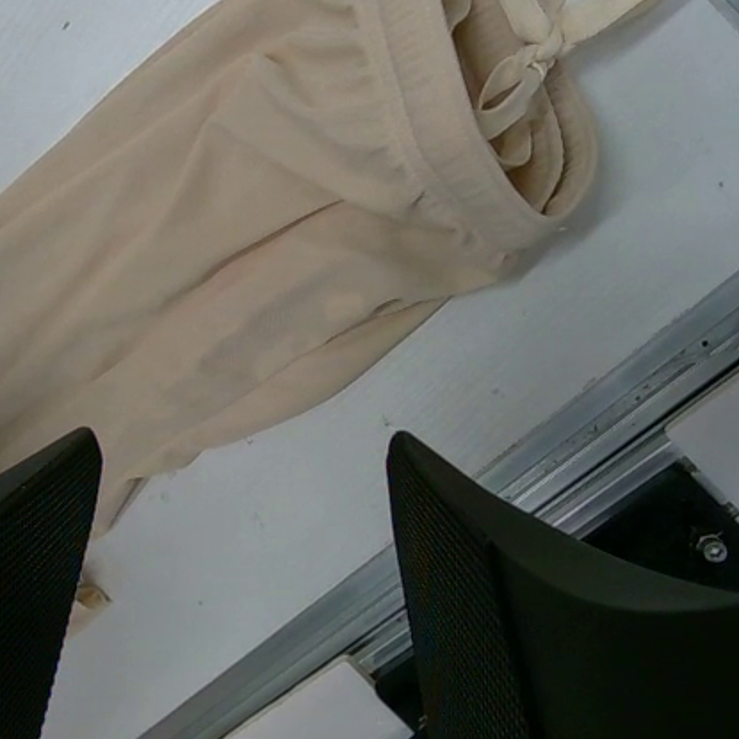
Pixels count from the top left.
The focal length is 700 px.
**Question:** Which side of the frame should the ribbed waistband located at (405, 29) be slid toward to align with the gripper?
**Answer:** left

**Question:** Would going 10 centimeters forward take the gripper's fingertips beyond the ribbed waistband located at (405, 29)?
**Answer:** no

